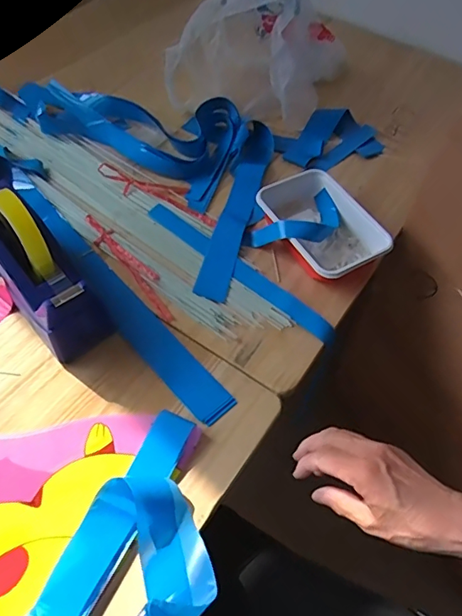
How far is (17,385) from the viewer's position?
52.9cm

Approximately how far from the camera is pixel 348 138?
31.57 inches

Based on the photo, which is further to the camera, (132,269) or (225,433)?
(132,269)

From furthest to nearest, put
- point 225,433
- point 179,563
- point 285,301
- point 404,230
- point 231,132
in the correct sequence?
point 231,132 > point 404,230 > point 285,301 > point 225,433 > point 179,563

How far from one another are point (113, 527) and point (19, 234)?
303 millimetres

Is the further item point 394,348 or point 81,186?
point 394,348

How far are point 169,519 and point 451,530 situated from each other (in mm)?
240

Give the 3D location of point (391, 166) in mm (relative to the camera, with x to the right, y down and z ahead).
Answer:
(253, -223, 765)

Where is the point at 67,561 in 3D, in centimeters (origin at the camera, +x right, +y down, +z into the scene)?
(-14.0, 21.7, 42.4)

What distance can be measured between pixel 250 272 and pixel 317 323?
0.107 metres

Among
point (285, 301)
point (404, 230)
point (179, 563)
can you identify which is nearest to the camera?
point (179, 563)

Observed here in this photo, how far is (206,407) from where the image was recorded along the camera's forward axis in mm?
521

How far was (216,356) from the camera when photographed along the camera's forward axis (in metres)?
0.556

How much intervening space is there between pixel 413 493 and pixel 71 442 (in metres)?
0.324

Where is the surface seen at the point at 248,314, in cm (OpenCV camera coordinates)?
(2.2, 0.8, 58.7)

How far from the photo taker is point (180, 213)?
670 mm

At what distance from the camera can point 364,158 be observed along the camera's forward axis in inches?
30.29

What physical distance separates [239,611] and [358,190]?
1.854 ft

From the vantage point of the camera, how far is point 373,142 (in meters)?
0.789

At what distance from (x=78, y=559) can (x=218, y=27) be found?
0.745m

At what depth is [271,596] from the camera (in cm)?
46.7

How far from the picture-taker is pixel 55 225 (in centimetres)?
64.4
